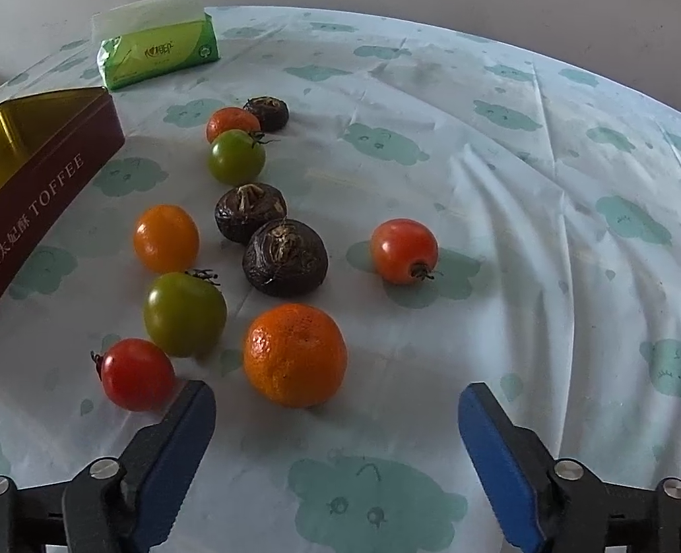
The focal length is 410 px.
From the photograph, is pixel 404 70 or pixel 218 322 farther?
pixel 404 70

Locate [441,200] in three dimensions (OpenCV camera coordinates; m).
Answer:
(0.063, -0.048, 0.246)

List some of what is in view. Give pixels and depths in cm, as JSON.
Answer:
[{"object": "red tomato", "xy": [138, 375], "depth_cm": 14.1}, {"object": "green tomato", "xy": [184, 314], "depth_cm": 15.4}, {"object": "cloud-print tablecloth", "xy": [565, 242], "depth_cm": 22.4}]

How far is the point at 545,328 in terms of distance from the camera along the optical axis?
0.186m

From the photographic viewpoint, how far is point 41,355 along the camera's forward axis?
6.61 inches

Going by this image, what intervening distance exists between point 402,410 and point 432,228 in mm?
112

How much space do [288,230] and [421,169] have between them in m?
0.124

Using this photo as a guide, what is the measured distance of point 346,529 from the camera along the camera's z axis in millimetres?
130

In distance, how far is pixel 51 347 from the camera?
172mm

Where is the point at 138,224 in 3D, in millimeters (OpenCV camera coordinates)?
(-104, -27, 190)

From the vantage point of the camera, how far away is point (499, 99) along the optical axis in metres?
0.352

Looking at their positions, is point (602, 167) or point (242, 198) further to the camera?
point (602, 167)

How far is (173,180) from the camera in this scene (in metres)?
0.256

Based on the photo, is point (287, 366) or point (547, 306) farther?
point (547, 306)

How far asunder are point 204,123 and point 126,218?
4.63 inches

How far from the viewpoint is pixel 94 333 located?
0.179 meters

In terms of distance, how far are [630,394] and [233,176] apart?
255 millimetres

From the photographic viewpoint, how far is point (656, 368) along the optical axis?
0.169 m
